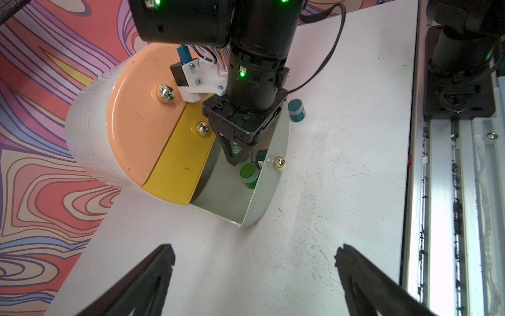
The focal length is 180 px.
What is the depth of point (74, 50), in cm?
48.5
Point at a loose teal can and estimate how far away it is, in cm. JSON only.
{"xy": [296, 110], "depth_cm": 36.0}
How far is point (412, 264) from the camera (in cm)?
21.0
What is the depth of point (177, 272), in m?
0.343
